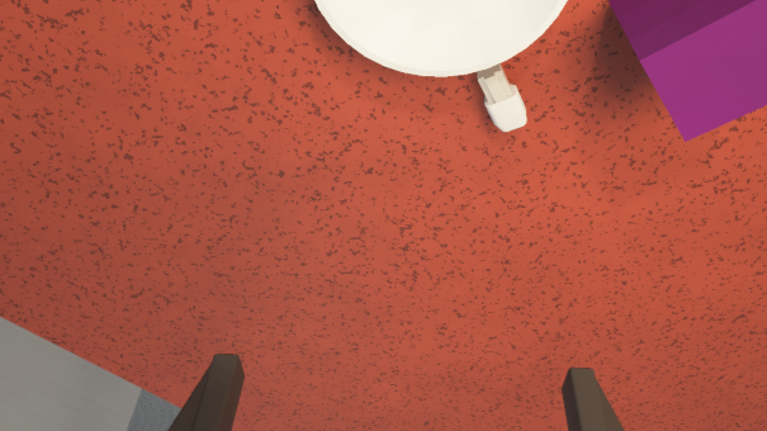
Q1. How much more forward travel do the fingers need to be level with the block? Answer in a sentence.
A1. The forward offset of the block from the gripper's fingertips along the tool axis is 5.2 inches.

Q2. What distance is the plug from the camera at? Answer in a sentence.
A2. The range from the camera to the plug is 11.3 inches.

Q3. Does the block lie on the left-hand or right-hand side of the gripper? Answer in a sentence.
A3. Horizontally, the block is offset from the gripper to the right.

